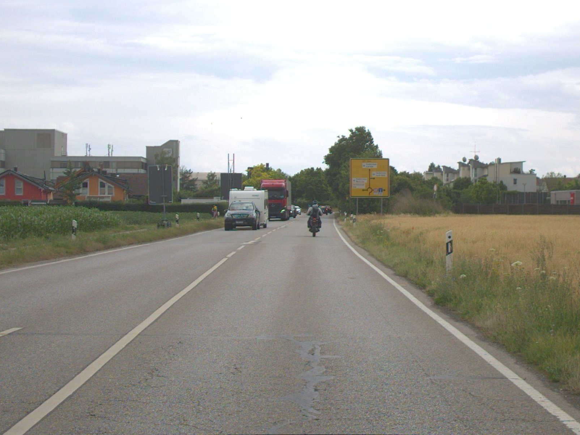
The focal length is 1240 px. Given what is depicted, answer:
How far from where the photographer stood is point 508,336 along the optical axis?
1423 cm

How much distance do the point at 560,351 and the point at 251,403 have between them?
385 centimetres

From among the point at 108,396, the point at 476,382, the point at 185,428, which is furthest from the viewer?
the point at 476,382

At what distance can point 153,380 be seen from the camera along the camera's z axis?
10705 millimetres

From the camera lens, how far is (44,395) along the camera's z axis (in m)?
9.92

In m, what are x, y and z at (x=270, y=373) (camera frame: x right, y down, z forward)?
(-0.17, 1.40, 11.27)

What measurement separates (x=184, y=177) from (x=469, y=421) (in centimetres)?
5662

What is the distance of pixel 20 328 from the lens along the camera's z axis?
14866 millimetres

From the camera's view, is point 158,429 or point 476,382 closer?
point 158,429

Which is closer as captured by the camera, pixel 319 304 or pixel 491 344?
pixel 491 344

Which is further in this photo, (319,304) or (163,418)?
(319,304)

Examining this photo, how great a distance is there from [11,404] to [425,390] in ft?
11.0

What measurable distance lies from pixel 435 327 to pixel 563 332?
8.34 feet

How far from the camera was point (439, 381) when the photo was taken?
1102 centimetres

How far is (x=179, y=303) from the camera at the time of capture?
60.4 feet

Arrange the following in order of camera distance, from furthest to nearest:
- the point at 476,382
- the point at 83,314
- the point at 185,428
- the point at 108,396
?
the point at 83,314, the point at 476,382, the point at 108,396, the point at 185,428

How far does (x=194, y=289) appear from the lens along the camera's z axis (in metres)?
21.0

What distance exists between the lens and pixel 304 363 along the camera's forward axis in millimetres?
11974

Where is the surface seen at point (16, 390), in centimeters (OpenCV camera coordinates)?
(-219, 138, 1000)

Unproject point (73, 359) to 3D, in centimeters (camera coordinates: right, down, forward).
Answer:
(-210, 136, 1203)

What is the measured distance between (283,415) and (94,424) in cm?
137

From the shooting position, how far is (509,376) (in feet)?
37.2

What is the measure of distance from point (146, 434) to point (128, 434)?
128 mm
